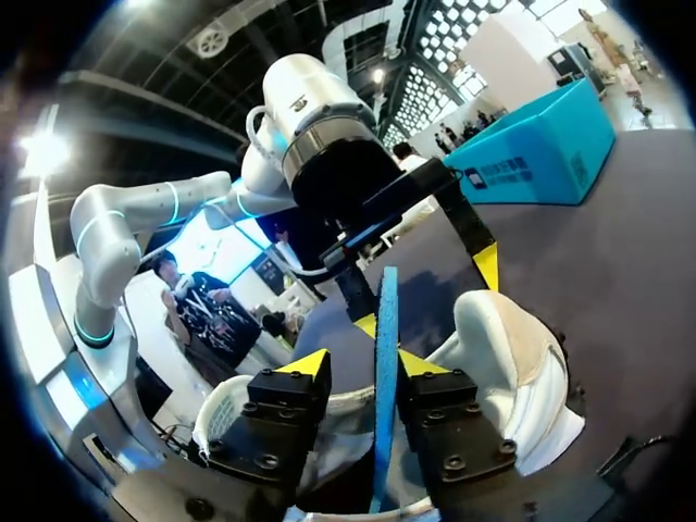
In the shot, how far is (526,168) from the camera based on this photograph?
274 millimetres

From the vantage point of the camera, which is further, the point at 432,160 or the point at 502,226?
the point at 502,226

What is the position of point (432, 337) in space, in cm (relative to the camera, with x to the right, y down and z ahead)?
(8.8, 9.0, 27.4)

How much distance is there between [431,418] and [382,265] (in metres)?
0.638

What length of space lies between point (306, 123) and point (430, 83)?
798.2cm

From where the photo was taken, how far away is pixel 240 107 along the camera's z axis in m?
3.921

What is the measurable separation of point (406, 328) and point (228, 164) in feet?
22.259

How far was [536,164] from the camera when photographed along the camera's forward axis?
0.249 m

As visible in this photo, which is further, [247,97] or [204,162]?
[204,162]

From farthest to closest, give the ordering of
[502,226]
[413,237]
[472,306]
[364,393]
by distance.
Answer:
[413,237], [502,226], [364,393], [472,306]

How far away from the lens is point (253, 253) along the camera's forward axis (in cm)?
167.3

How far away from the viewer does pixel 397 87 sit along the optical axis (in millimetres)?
6132

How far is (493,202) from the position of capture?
1.476 ft

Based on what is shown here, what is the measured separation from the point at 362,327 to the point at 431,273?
27.8 cm

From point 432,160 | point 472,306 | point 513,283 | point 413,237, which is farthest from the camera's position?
point 413,237

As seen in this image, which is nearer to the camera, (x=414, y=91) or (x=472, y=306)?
(x=472, y=306)

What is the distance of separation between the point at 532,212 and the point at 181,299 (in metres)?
1.857

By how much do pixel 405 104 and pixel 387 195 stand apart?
842.6 centimetres

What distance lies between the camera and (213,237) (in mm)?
1564

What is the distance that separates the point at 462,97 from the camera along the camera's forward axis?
501.2 cm

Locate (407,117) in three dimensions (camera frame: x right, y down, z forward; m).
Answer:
(1.507, -5.155, 6.593)

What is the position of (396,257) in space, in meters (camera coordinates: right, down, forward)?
(0.097, -0.030, 0.669)

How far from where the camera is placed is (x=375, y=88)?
587.7 cm
